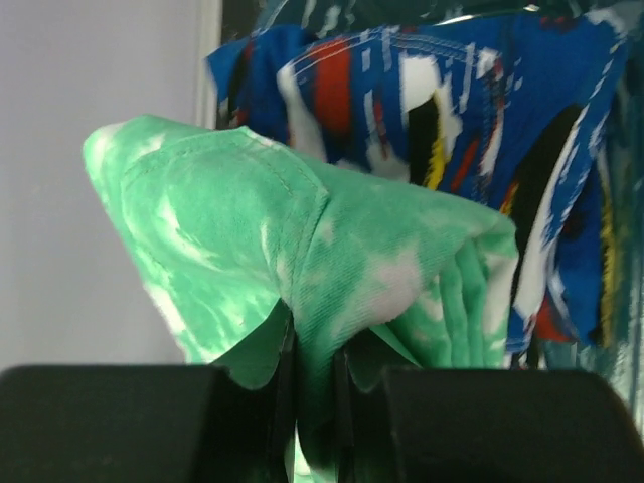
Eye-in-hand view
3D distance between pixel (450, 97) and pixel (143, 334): 47 cm.
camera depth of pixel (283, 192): 11 cm.
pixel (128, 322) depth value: 49 cm.
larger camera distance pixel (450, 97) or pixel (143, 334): Pixel (143, 334).
